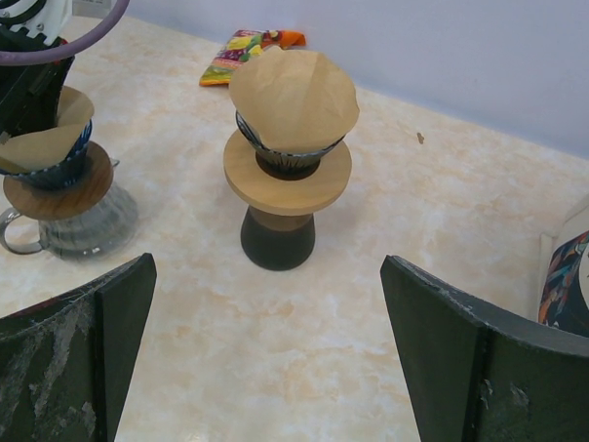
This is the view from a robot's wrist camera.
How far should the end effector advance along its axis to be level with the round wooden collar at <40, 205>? The round wooden collar at <40, 205> is 151mm ahead.
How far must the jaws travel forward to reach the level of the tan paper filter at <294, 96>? Close to 184mm.
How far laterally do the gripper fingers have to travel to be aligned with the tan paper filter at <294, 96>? For the tan paper filter at <294, 96>: 17mm right.
